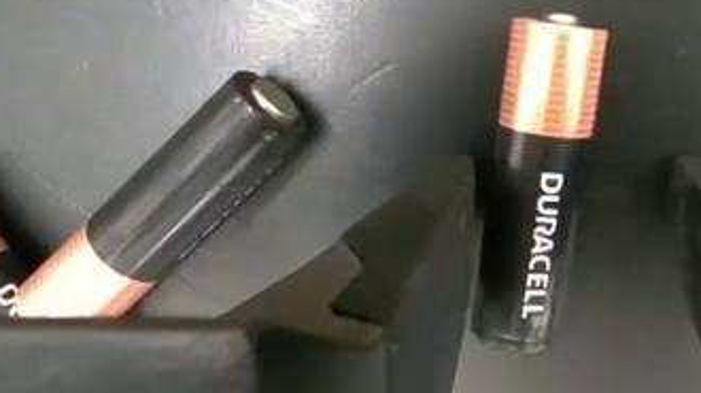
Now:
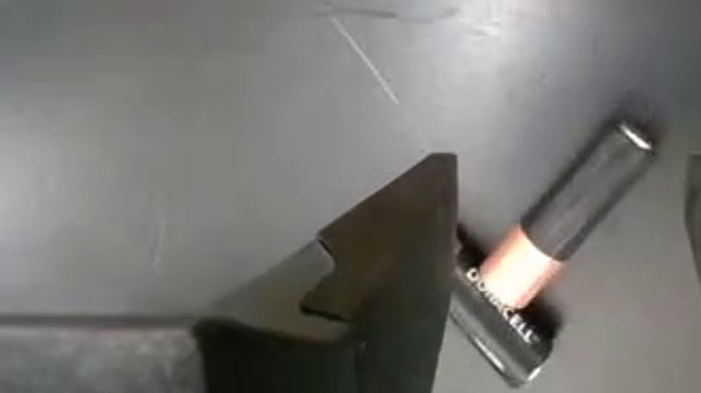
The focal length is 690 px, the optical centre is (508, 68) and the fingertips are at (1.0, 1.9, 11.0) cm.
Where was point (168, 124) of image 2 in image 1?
out of view
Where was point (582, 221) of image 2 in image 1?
[180, 222]
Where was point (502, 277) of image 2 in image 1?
[48, 299]
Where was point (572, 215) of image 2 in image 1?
[166, 214]
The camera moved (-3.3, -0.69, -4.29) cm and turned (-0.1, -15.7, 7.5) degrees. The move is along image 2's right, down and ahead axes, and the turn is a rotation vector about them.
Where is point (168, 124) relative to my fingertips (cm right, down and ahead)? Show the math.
Same point in image 1: out of view, so can't triangulate
Depth by eye ≈ 19.6 cm
Right of the camera = (x − centre x) × depth / focal length = (168 − 508) × 19.6 / 690 = -9.7 cm
Down from the camera = (y − centre y) × depth / focal length = (124 − 68) × 19.6 / 690 = 1.6 cm
Offset = (right, down, depth) − fingertips = (-9.7, 1.6, 19.6) − (1.0, 1.9, 11.0) = (-10.7, -0.3, 8.6) cm
If I closed now, would that point be between the fingertips? no
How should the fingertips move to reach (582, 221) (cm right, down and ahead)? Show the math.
Same point in image 1: (180, 222)
Lens distortion: small
Without the rotation = (180, 222) rotated by (0.1, 15.7, -7.5) degrees = (410, 235)
Disparity in x = 410 − 582 = -172 px
Pixels from centre = 410 − 508 = -98 px
Depth = (focal length × move right − pixels from centre × move ahead) / disparity = (690 × (-3.3) − (-98) × (-4.29)) / (-172) = (-2277 − 420.42) / (-172) = -2697.42 / (-172) = 15.7 cm
Right of the camera = (x − centre x) × depth / focal length = (582 − 508) × 15.7 / 690 = 1.7 cm
Down from the camera = (y − centre y) × depth / focal length = (221 − 68) × 15.7 / 690 = 3.5 cm
Offset = (right, down, depth) − fingertips = (1.7, 3.5, 15.7) − (1.0, 1.9, 11.0) = (0.7, 1.6, 4.7) cm
If I closed now, would that point be between the fingertips? no
